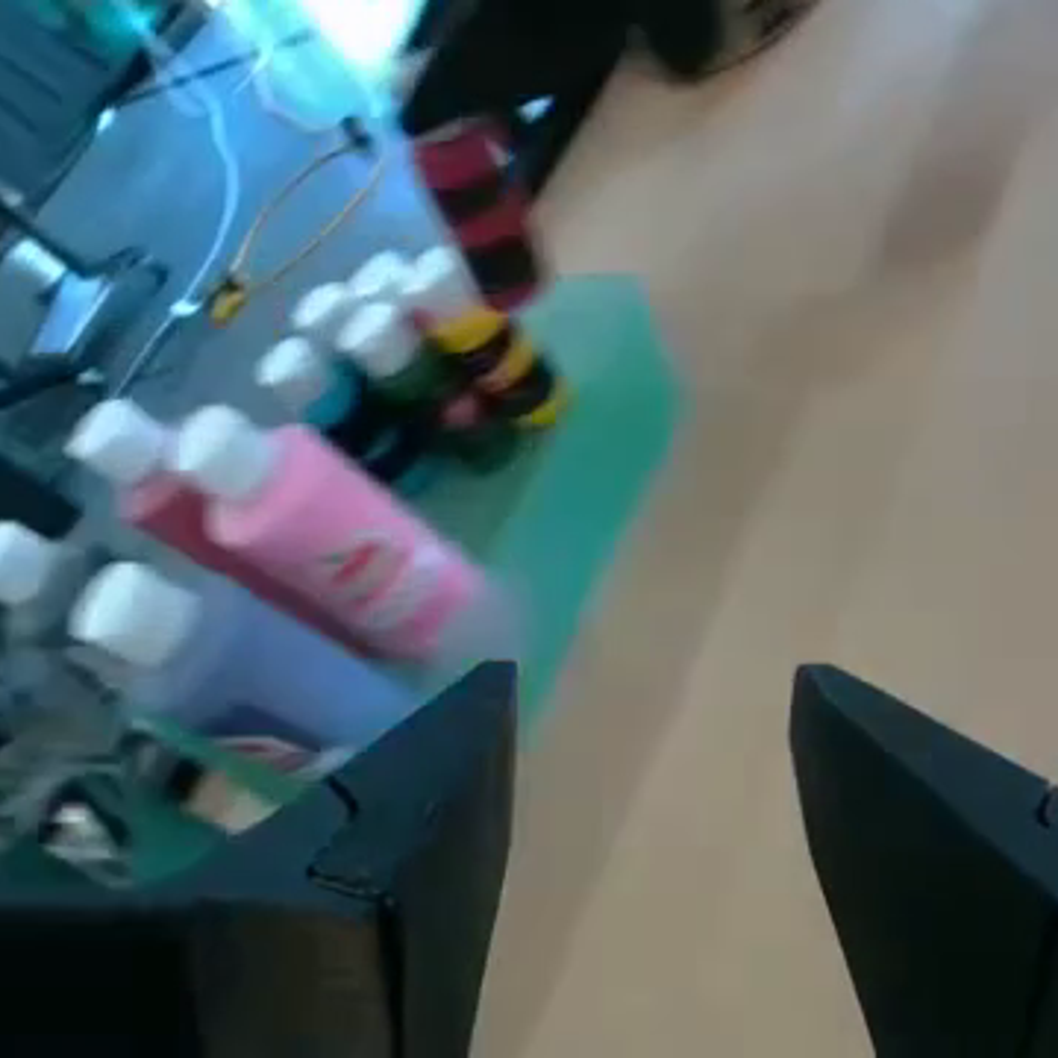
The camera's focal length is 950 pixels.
Ignore everything else; how wide is the white cap at (133, 612)? Use millimetres.
33 mm
Can you tell how far the white cap at (133, 612) is from the camera? Use millimetres.
288 mm
i need the depth for the pink bottle at (310, 524)
Use millimetres.
323 mm
